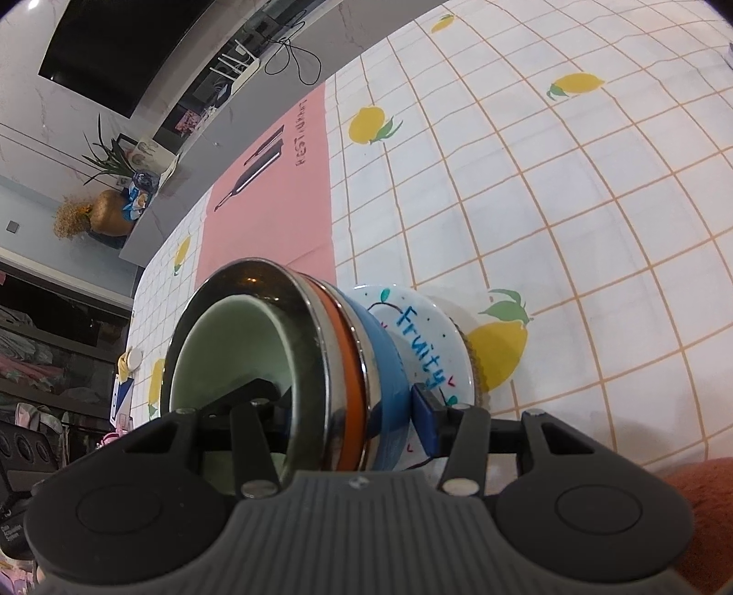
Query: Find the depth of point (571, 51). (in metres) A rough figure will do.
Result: about 0.19 m
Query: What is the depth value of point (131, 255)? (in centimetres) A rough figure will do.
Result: about 208 cm
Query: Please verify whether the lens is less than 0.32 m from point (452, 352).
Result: yes
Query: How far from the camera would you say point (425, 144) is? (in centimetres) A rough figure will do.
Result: about 27 cm
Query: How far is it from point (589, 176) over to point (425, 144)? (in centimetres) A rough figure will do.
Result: about 14 cm
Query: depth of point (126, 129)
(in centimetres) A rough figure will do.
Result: about 143 cm
